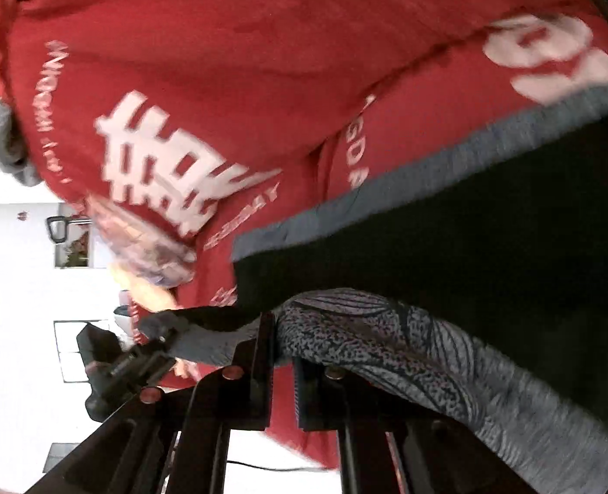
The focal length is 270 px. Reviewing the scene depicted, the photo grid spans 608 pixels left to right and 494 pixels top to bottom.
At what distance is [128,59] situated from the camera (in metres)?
0.210

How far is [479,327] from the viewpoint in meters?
0.158

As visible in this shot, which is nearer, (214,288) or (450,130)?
(450,130)

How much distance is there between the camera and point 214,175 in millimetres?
390

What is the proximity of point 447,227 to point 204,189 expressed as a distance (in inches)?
14.97

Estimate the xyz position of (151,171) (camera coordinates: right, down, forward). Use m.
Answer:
(-0.281, -0.143, 0.425)

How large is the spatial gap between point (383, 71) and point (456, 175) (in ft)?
0.477

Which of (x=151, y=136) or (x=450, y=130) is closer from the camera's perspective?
(x=450, y=130)

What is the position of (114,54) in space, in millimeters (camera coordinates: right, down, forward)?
(-223, -240, 200)

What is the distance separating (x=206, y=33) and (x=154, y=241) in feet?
1.771

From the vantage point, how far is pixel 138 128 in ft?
1.027

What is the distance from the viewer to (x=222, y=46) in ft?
0.655

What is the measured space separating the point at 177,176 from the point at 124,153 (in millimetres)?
115

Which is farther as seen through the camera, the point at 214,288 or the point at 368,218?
the point at 214,288

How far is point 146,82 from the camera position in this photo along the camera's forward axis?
0.814 feet

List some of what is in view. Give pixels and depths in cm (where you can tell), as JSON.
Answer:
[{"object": "white floor", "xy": [4, 348]}, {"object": "pants", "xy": [483, 239], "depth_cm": 16.6}, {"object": "patterned band", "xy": [396, 348]}]

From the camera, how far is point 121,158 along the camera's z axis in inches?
15.52

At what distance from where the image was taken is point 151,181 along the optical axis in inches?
18.09
